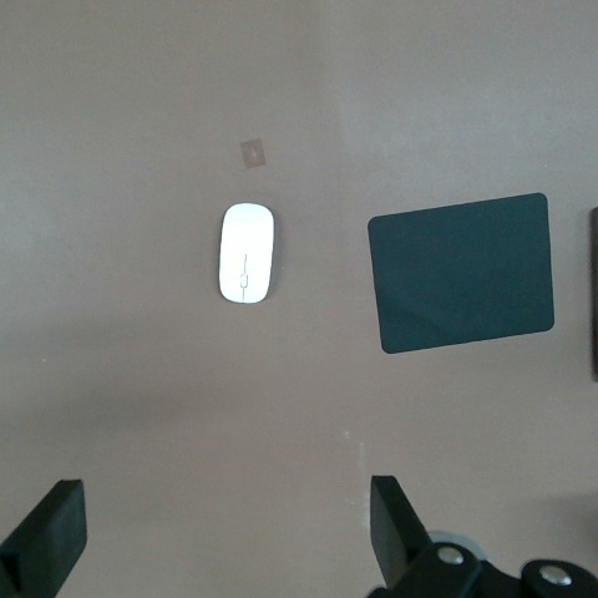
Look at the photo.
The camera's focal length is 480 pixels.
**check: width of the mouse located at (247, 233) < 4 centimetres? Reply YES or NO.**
NO

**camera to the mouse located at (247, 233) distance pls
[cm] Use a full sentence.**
The range from the camera to the mouse located at (247, 233) is 54.4 centimetres.

